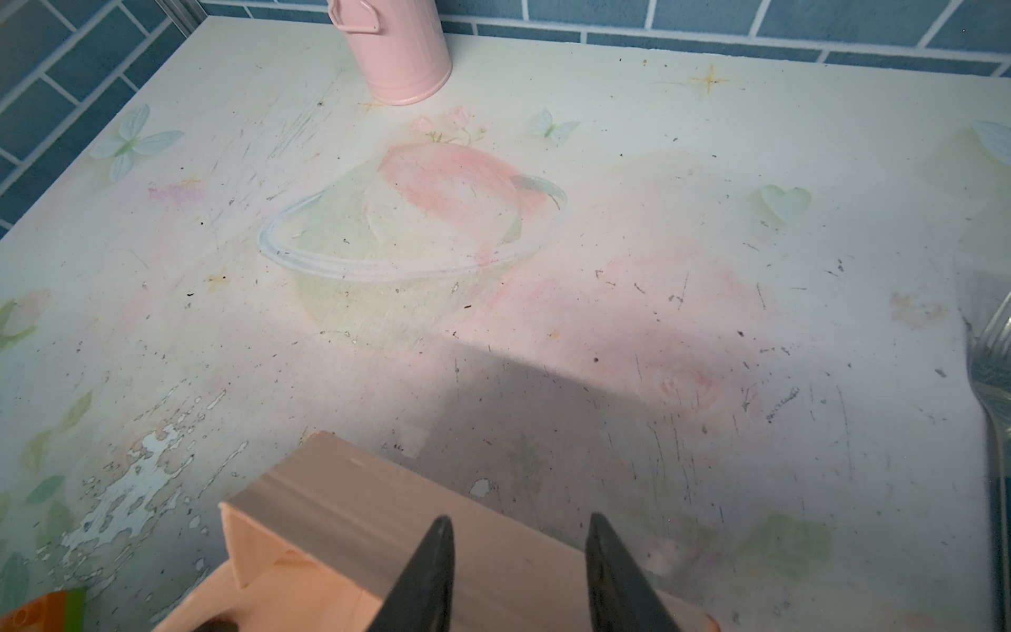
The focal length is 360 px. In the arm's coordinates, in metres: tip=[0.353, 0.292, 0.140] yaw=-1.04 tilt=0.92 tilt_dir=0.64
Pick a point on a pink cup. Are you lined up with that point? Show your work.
Pink cup: pixel (396, 49)
Spot straight below the gripper: (544, 521)
Gap right in the picture ≈ -0.114 m
Gap up in the picture ≈ 0.364 m
Picture right, in the arm's axes = (cos(yaw), sin(yaw)) = (cos(-1.04), sin(-1.04)) = (0.506, -0.862)
Picture up, in the arm's axes = (-sin(yaw), cos(yaw)) = (0.862, 0.506)
Move = gap right × picture right + gap up × picture up = -0.114 × (0.506, -0.862) + 0.364 × (0.862, 0.506) = (0.256, 0.282) m
Goal = tip + move = (0.353, 0.292) + (0.256, 0.282) = (0.609, 0.574) m
Distance to move = √(0.256² + 0.282²) = 0.381 m
Lined up (within 0.02 m)? 0.381 ≥ 0.02, so no
